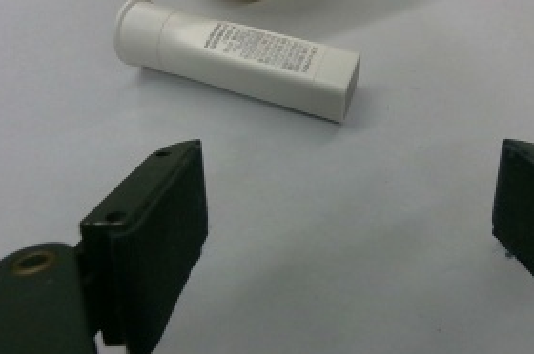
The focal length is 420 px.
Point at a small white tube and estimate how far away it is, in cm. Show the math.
Location: (237, 56)
Edge pixels: (116, 29), (353, 89)
Size in pixels = sqrt((353 - 116)**2 + (89 - 29)**2) = 244 px
Physical size ~ 8.9 cm
Distance = focal length * physical size / size in pixels = 420 * 8.9 / 244 = 15.3 cm
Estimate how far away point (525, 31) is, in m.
0.171
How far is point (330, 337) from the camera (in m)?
0.115
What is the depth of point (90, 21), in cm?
18.7
